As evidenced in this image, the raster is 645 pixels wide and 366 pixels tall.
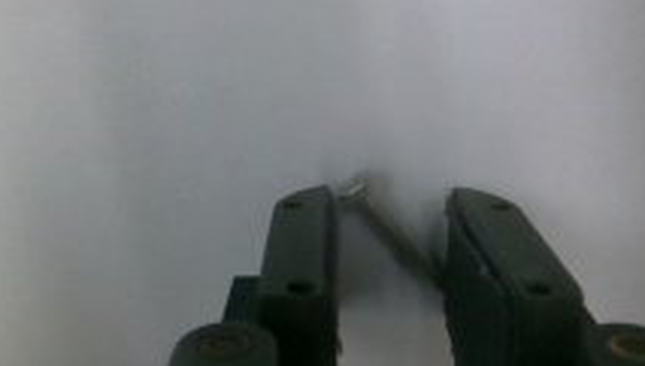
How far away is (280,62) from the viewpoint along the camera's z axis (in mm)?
107

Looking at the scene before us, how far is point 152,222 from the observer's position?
11.1cm

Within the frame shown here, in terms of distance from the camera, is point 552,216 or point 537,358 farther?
point 552,216

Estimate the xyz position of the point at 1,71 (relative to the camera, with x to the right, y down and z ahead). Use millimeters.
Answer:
(-52, -18, 108)

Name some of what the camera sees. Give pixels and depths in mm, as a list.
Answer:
- small metal screw (395, 237): 109 mm

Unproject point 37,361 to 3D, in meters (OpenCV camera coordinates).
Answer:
(-0.050, 0.031, 0.115)

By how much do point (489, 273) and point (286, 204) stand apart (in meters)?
0.030

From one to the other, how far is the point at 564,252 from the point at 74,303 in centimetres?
8.4

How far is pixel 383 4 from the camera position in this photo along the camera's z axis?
4.13 inches

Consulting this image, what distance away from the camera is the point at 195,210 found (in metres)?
0.110

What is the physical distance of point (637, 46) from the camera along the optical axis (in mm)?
105

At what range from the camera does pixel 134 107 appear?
0.108 metres

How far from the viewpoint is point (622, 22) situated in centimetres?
10.4

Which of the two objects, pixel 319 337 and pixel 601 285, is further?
pixel 601 285

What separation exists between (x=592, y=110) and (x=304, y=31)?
48mm

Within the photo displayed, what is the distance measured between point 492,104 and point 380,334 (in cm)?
4.3

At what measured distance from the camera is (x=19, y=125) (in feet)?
0.358
